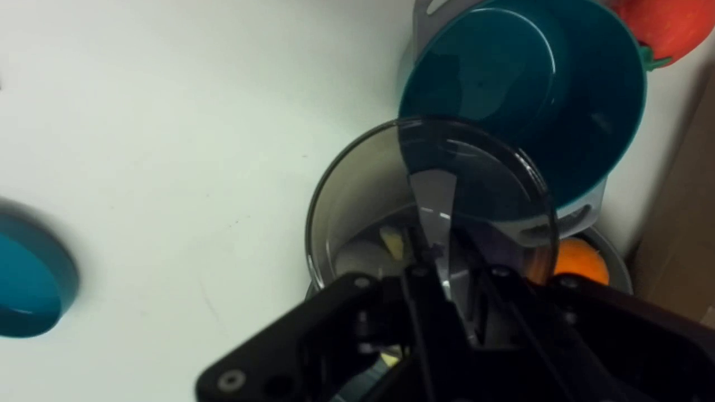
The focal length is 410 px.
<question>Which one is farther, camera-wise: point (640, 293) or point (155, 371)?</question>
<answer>point (155, 371)</answer>
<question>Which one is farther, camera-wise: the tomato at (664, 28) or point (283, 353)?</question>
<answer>the tomato at (664, 28)</answer>
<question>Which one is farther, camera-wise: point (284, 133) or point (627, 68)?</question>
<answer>point (284, 133)</answer>
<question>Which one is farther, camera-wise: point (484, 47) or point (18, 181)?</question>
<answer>point (18, 181)</answer>
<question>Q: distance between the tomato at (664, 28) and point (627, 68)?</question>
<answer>4.3 cm</answer>
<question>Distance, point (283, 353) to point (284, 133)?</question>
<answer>20.9 cm</answer>
